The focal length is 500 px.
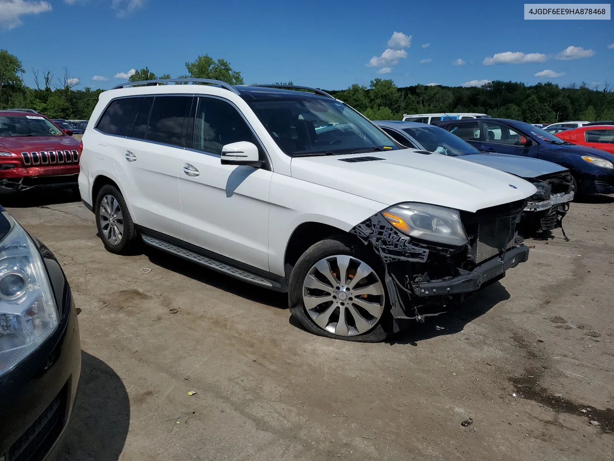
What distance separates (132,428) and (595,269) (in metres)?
5.21

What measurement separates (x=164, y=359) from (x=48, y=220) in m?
5.28

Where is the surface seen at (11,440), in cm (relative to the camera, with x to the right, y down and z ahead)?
(-98, 70, 168)

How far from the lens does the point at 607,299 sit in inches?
189

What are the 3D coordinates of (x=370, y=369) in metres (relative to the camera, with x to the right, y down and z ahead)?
(0.43, 0.93, 3.39)

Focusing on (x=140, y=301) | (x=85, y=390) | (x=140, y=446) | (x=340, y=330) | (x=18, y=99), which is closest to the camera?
(x=140, y=446)

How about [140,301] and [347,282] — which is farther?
[140,301]

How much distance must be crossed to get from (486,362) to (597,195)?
30.5ft

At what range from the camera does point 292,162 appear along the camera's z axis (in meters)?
3.82

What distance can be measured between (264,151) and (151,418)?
210 cm

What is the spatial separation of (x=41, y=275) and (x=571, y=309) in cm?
433

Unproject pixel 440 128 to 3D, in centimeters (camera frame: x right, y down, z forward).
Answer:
(220, -168, 834)

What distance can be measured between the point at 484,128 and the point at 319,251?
25.1 feet

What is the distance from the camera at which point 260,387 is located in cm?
316

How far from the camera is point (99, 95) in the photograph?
605cm

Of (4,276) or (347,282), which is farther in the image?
(347,282)

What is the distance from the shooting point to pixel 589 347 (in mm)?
3818

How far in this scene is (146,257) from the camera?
5.83 metres

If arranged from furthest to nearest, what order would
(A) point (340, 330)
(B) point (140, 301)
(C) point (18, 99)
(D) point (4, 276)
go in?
1. (C) point (18, 99)
2. (B) point (140, 301)
3. (A) point (340, 330)
4. (D) point (4, 276)

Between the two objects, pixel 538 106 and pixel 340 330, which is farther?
pixel 538 106

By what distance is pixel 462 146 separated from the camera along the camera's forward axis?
8180 millimetres

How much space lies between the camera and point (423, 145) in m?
7.58

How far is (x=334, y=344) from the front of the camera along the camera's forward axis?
12.2ft
